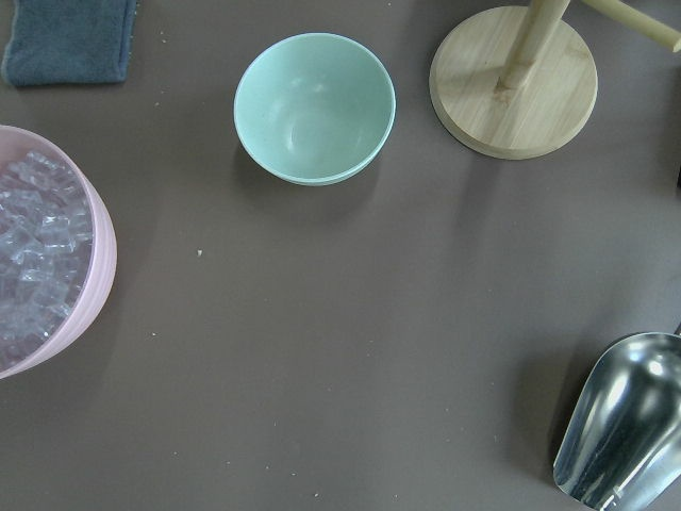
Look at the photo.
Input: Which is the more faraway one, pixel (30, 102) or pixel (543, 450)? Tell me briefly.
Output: It would be pixel (30, 102).
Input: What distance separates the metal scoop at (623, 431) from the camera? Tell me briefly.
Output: Roughly 14.9 inches.
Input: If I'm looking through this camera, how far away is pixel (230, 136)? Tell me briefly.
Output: Depth: 18.4 inches.
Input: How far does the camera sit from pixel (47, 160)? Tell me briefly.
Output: Roughly 15.4 inches.
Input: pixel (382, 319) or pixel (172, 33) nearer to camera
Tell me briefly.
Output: Pixel (382, 319) is nearer the lens.
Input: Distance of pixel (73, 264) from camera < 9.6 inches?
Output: No.
